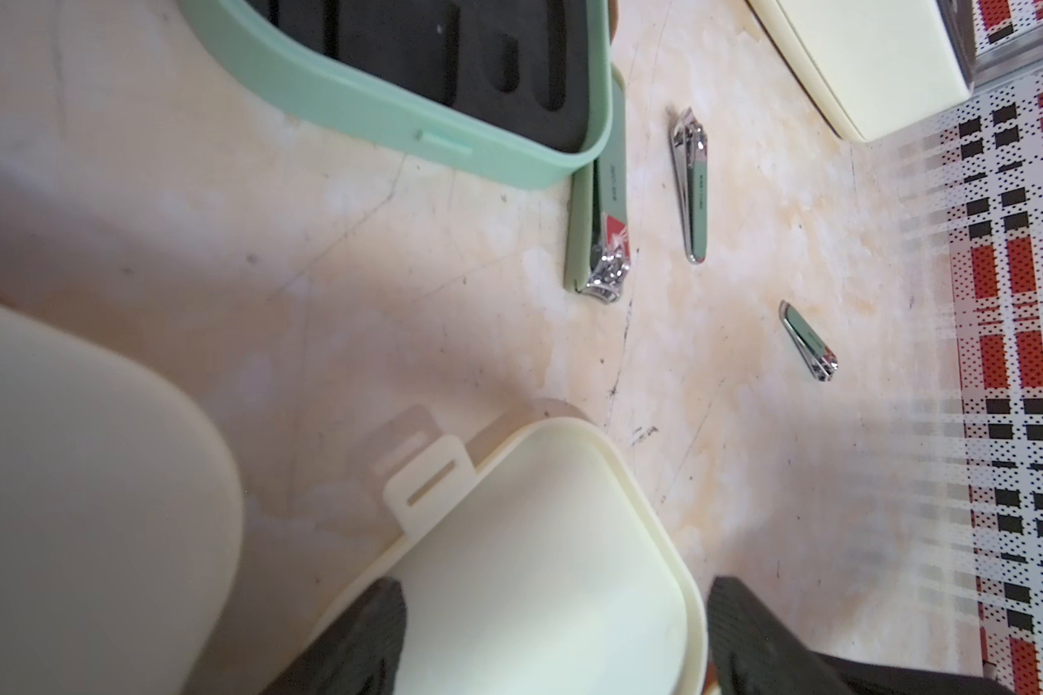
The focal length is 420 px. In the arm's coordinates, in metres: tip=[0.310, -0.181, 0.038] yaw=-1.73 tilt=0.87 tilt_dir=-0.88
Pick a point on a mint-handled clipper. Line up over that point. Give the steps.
Mint-handled clipper: pixel (691, 143)
Spot straight below the gripper: (495, 572)
Gap right in the picture ≈ 0.087 m
Gap up in the picture ≈ 0.148 m
Picture right, in the arm's axes = (cos(yaw), sin(yaw)) = (cos(-1.73), sin(-1.73)) = (-0.159, -0.987)
Picture up, in the arm's axes = (-sin(yaw), cos(yaw)) = (0.987, -0.159)
Move = gap right × picture right + gap up × picture up = 0.087 × (-0.159, -0.987) + 0.148 × (0.987, -0.159) = (0.132, -0.109) m
Goal = tip + move = (0.310, -0.181) + (0.132, -0.109) = (0.442, -0.290) m
Length of the move = √(0.132² + (-0.109)²) = 0.171 m
Already lined up (within 0.02 m)? 0.171 ≥ 0.02, so no
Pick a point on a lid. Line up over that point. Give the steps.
Lid: pixel (557, 633)
Spot straight below the gripper: (495, 572)
Gap right in the picture ≈ 0.021 m
Gap up in the picture ≈ -0.020 m
Picture right, in the arm's axes = (cos(yaw), sin(yaw)) = (cos(-1.73), sin(-1.73)) = (-0.159, -0.987)
Picture up, in the arm's axes = (-sin(yaw), cos(yaw)) = (0.987, -0.159)
Move = gap right × picture right + gap up × picture up = 0.021 × (-0.159, -0.987) + (-0.020) × (0.987, -0.159) = (-0.023, -0.018) m
Goal = tip + move = (0.310, -0.181) + (-0.023, -0.018) = (0.287, -0.199) m
Length of the move = √((-0.023)² + (-0.018)²) = 0.029 m
Already lined up (within 0.02 m)? 0.029 ≥ 0.02, so no
